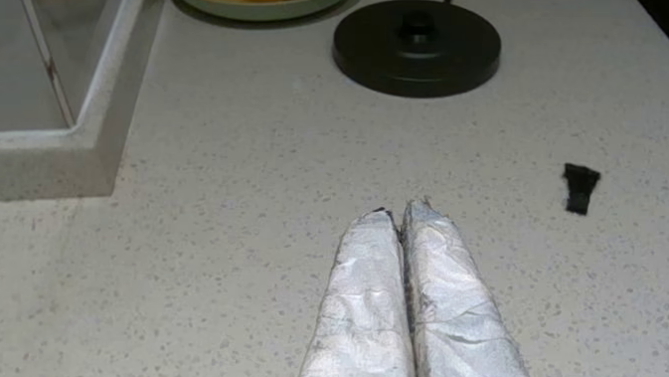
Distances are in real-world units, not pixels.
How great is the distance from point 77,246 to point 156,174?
76 millimetres

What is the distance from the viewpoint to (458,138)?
47.6cm

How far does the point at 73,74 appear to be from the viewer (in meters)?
0.416

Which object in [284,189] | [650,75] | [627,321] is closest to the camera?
[627,321]

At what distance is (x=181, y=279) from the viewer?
373 millimetres

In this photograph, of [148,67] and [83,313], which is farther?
[148,67]

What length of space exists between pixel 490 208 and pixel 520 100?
0.426 feet

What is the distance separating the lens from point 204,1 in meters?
0.594

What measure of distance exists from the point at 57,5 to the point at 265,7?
8.58 inches

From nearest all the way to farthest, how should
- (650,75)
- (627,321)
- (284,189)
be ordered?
(627,321), (284,189), (650,75)

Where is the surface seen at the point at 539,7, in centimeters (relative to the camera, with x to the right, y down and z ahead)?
(19.3, -16.9, 63.0)

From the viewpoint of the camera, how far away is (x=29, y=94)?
0.394 metres

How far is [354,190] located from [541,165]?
13.3cm

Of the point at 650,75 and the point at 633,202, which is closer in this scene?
the point at 633,202

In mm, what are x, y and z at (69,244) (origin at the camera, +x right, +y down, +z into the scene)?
(-161, 34, 394)

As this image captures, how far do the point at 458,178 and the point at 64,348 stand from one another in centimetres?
26.7

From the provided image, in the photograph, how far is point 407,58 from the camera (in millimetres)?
527

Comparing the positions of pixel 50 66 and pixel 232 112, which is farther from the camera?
pixel 232 112

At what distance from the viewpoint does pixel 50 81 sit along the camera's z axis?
39.0cm

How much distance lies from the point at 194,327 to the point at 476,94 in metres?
0.295

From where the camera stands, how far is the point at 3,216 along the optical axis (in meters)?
0.413

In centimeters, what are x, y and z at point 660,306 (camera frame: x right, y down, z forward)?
(18.4, 6.7, 35.7)

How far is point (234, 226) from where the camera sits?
406 mm
